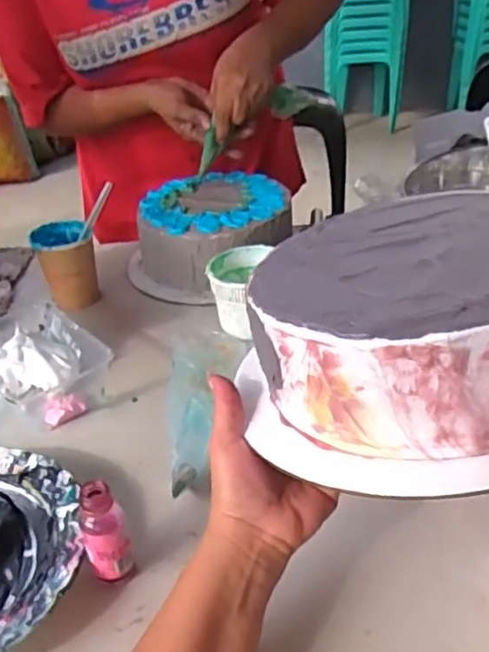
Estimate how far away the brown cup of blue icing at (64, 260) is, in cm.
81.8
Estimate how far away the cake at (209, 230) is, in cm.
85.1
